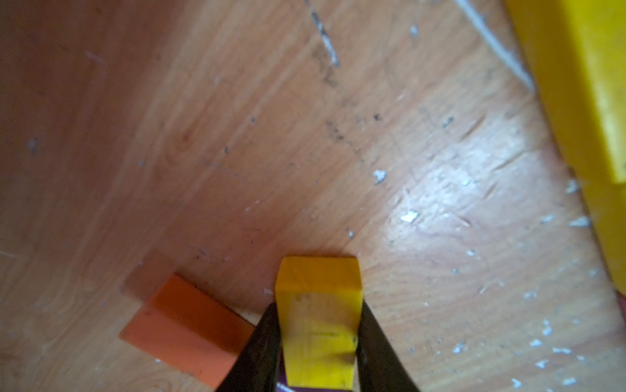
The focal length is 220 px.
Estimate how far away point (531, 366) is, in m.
0.10
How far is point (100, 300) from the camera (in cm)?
10.0
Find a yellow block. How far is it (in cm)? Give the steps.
Location: (318, 283)
Endpoints: (279, 322), (359, 323)
Span in the image = √((359 - 279)² + (323 - 322)²) = 80 px
Real span ≈ 2.8 cm
Depth = focal length · real span / span in the image = 220 · 2.8 / 80 = 7.7 cm
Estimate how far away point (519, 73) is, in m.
0.05
